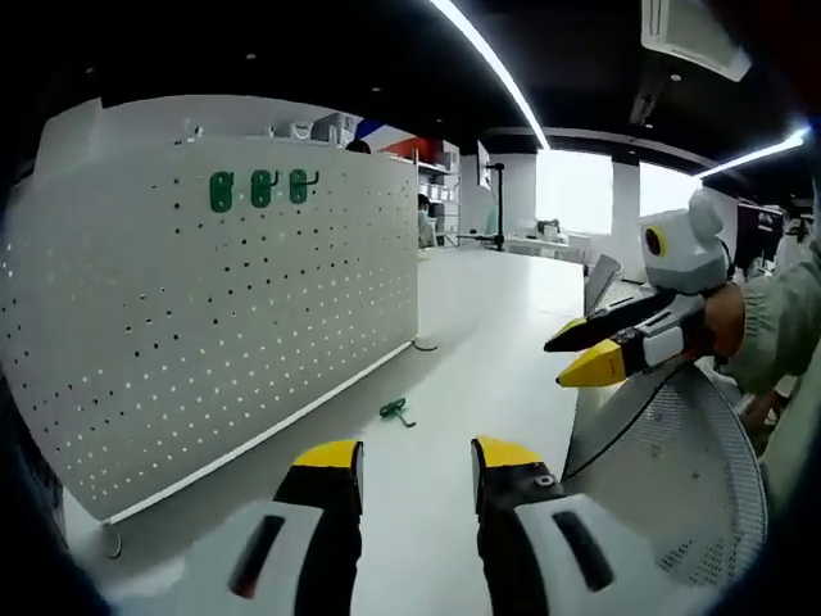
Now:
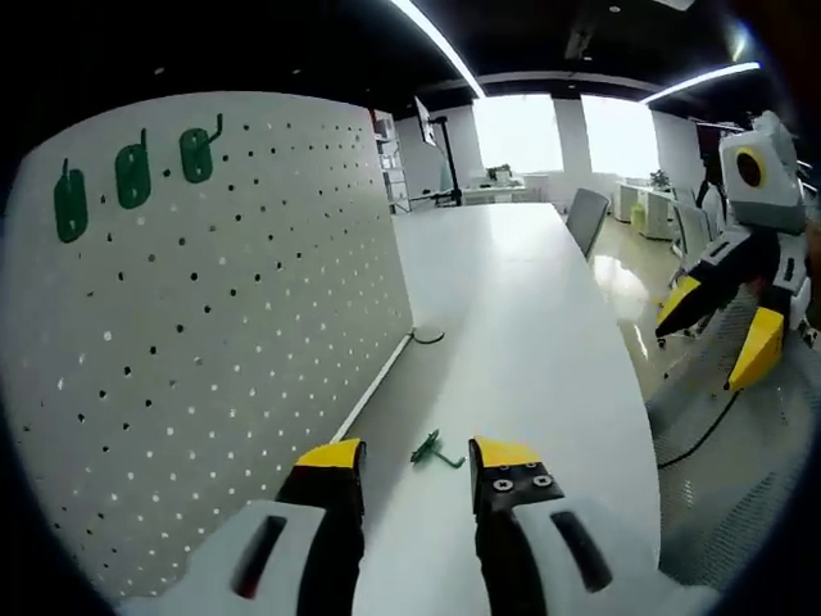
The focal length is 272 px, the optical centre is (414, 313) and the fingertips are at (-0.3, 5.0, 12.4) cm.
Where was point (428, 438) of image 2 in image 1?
[394, 402]
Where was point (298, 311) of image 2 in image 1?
[321, 301]
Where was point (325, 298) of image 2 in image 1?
[343, 298]
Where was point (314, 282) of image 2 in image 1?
[339, 286]
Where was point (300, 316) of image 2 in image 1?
[323, 305]
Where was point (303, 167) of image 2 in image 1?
[360, 206]
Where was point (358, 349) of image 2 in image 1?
[358, 342]
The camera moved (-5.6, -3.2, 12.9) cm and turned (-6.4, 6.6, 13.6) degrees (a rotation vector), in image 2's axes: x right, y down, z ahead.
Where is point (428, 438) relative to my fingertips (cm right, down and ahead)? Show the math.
In image 1: (394, 402)
Lens distortion: too large to triangulate
Estimated depth ≈ 25.0 cm
Right of the camera ≈ 1.4 cm
Down from the camera ≈ 12.4 cm
Offset = (right, down, depth) - fingertips = (1.4, 12.4, 25.0) - (-0.3, 5.0, 12.4) = (1.7, 7.4, 12.6) cm
Between the fingers? no
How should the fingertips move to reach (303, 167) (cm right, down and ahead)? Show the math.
In image 1: (360, 206)
Lens distortion: too large to triangulate
Estimated depth ≈ 22.1 cm
Right of the camera ≈ -10.8 cm
Down from the camera ≈ -14.2 cm
Offset = (right, down, depth) - fingertips = (-10.8, -14.2, 22.1) - (-0.3, 5.0, 12.4) = (-10.5, -19.2, 9.7) cm
Between the fingers? no
